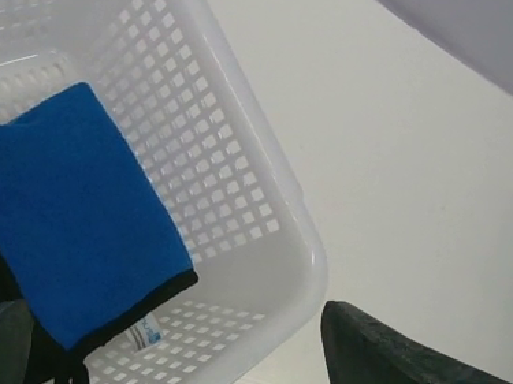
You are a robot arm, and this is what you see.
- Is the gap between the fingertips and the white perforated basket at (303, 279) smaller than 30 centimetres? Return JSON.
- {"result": true}
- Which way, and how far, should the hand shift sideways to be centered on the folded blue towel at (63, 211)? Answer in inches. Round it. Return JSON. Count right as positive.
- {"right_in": -3}
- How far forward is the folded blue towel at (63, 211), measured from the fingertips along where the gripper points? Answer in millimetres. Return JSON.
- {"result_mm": 134}
